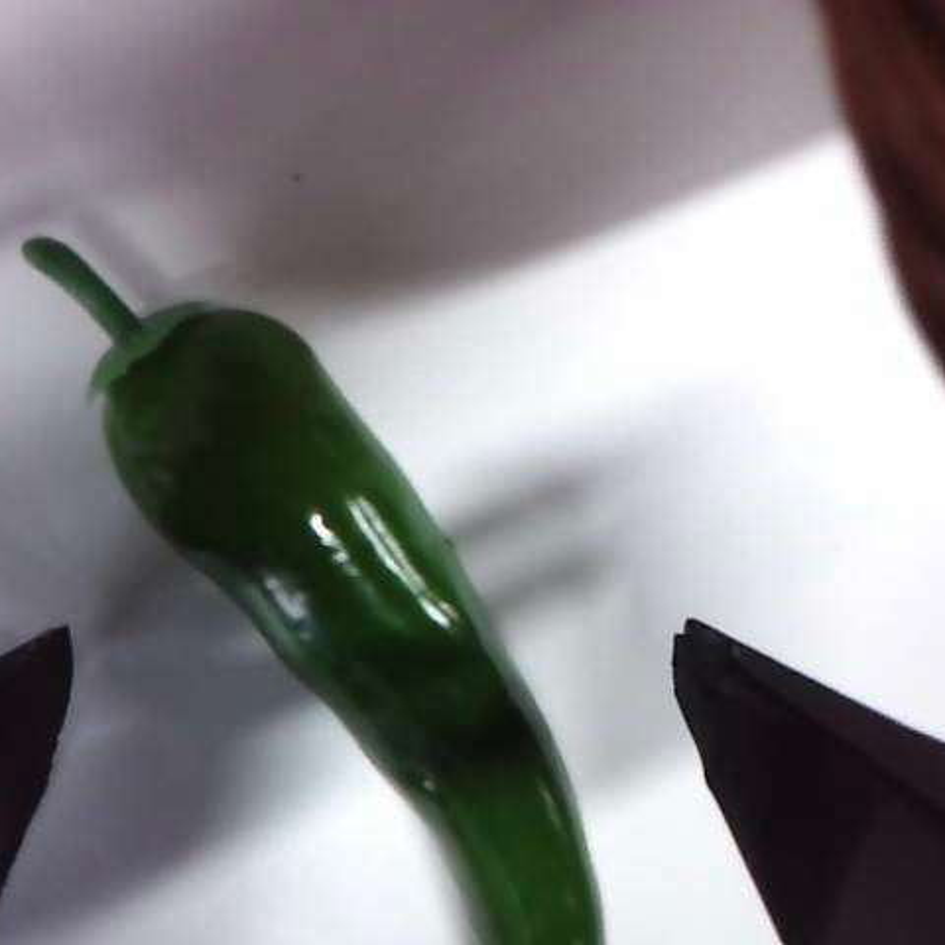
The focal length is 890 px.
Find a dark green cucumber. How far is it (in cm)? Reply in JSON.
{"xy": [321, 573], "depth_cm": 11.7}
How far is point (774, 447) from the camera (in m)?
0.17
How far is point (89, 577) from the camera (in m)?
0.14
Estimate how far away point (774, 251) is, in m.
0.16
